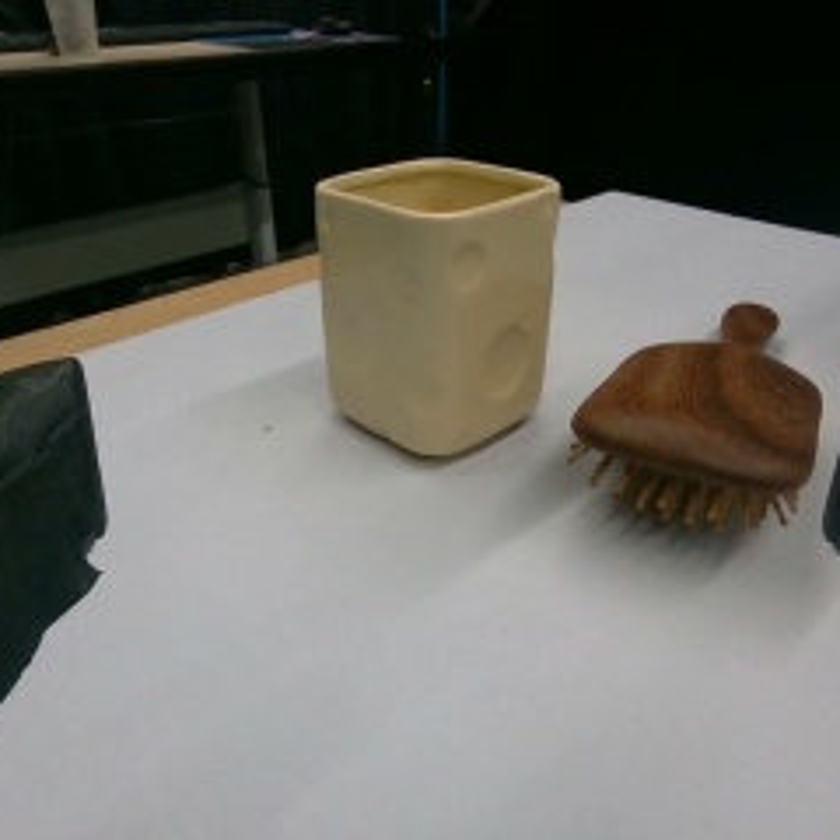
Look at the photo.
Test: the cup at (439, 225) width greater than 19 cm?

nope

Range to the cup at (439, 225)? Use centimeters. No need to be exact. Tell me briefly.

The cup at (439, 225) lies at roughly 27 cm from the camera.

